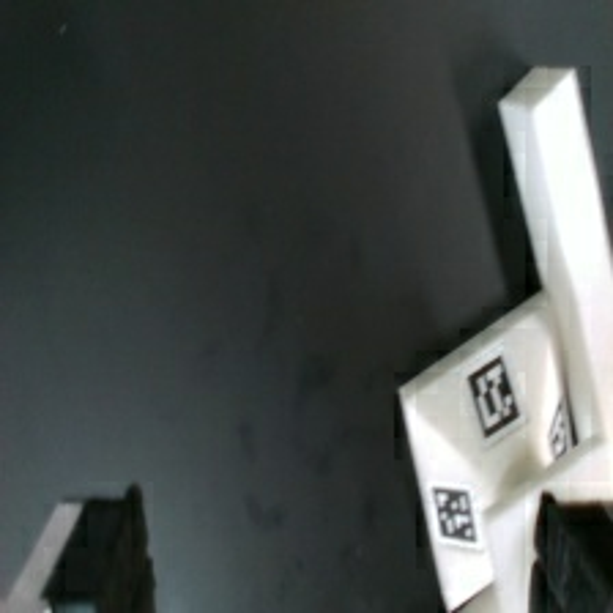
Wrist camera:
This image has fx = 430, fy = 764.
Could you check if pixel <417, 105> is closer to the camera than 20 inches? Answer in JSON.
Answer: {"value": true}
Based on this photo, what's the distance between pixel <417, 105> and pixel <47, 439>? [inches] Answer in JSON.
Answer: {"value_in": 8.5}
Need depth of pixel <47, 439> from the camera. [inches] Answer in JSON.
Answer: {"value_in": 9.0}
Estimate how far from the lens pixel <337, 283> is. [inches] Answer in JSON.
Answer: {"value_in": 9.0}
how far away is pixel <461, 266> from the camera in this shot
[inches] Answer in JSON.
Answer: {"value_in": 9.2}
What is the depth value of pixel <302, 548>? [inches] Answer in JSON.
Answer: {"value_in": 10.0}
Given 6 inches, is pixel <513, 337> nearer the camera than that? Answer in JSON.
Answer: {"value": false}
